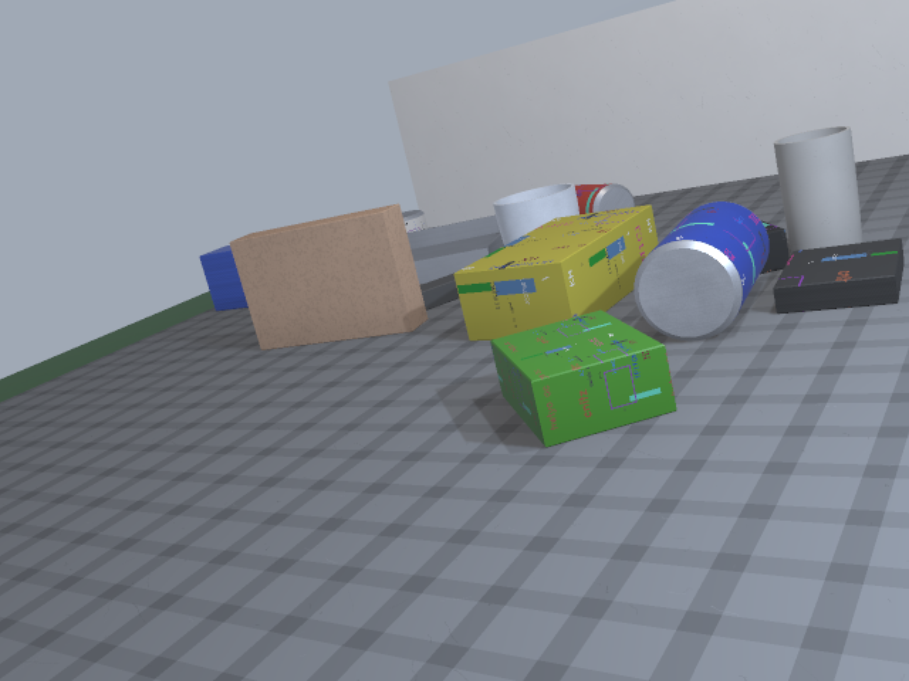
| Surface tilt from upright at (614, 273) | 0 deg |
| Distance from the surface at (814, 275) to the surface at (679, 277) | 0.095 m |
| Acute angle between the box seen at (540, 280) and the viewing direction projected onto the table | 36 deg |
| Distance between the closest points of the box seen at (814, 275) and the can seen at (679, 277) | 0.013 m |
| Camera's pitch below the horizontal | 15 deg |
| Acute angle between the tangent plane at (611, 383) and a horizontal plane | 90 deg |
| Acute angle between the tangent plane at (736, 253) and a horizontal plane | 62 deg |
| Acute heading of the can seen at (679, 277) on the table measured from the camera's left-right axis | 64 deg |
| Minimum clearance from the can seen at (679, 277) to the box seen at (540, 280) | 0.047 m |
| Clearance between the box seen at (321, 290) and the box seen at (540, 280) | 0.079 m |
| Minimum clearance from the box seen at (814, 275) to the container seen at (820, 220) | 0.020 m |
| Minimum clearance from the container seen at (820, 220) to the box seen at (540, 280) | 0.108 m |
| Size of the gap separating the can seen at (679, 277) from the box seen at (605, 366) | 0.036 m |
